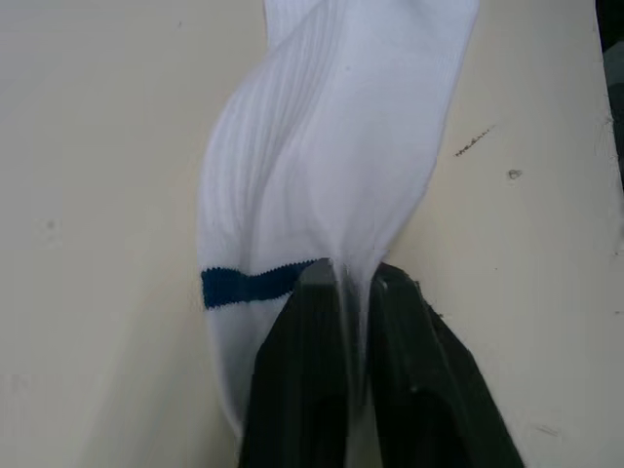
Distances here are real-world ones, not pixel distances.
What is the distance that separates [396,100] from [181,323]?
93 millimetres

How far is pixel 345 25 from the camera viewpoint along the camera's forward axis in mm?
132

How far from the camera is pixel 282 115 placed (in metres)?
0.118

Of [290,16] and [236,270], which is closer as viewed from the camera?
[236,270]

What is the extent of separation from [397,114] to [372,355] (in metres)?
0.078

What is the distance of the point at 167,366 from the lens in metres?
0.100

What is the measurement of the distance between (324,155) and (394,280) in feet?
0.159

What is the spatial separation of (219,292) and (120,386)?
0.037 metres

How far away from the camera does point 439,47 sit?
0.447 feet

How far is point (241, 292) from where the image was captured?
0.097 meters

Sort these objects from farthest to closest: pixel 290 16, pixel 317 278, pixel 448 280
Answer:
pixel 290 16
pixel 448 280
pixel 317 278

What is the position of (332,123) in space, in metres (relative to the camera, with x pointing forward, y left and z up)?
(0.116, -0.007, 0.033)

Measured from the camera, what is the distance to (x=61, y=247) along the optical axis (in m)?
0.120

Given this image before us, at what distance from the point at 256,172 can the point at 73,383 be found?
0.248 feet

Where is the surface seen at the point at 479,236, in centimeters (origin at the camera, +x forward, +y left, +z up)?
(11.0, -4.8, -0.1)

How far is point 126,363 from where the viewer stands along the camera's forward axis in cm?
10.2

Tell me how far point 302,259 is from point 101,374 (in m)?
0.062

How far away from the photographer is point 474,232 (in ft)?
0.364

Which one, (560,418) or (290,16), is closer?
(560,418)

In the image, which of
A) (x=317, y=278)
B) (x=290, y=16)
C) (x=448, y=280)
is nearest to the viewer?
(x=317, y=278)

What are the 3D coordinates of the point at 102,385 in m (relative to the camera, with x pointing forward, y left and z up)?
(0.100, 0.055, -0.041)

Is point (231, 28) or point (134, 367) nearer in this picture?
point (134, 367)

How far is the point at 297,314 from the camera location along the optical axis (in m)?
0.070
